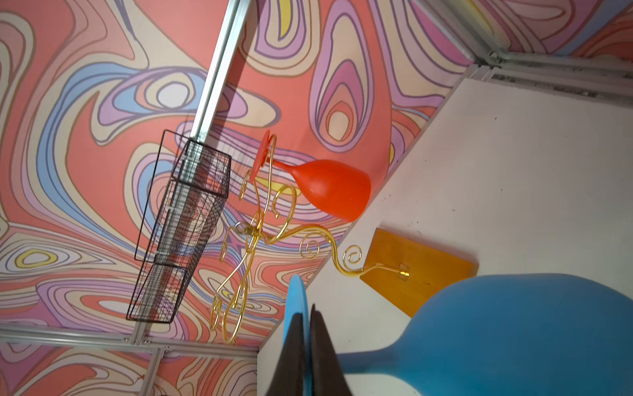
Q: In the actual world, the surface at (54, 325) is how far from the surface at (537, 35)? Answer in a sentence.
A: The estimated distance from the surface at (537, 35) to the surface at (54, 325) is 141.2 centimeters.
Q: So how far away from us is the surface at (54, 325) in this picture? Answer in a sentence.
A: The scene depth at the surface at (54, 325) is 73.0 centimeters.
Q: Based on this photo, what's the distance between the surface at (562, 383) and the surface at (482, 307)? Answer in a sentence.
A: The straight-line distance between the surface at (562, 383) and the surface at (482, 307) is 3.2 centimeters.
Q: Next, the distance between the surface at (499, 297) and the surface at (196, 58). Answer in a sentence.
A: The direct distance between the surface at (499, 297) and the surface at (196, 58) works out to 52.2 centimeters.
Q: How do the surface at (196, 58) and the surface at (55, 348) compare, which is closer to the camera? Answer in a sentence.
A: Of the surface at (196, 58) and the surface at (55, 348), nearest the camera position is the surface at (196, 58).
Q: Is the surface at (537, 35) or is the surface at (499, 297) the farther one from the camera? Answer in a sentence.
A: Seen from the camera, of the surface at (537, 35) and the surface at (499, 297) the further one is the surface at (537, 35).
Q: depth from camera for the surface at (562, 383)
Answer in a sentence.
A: The camera is separated from the surface at (562, 383) by 8.5 centimeters.
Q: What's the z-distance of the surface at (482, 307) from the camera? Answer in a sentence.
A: As far as I can tell, the surface at (482, 307) is 11.1 centimeters from the camera.
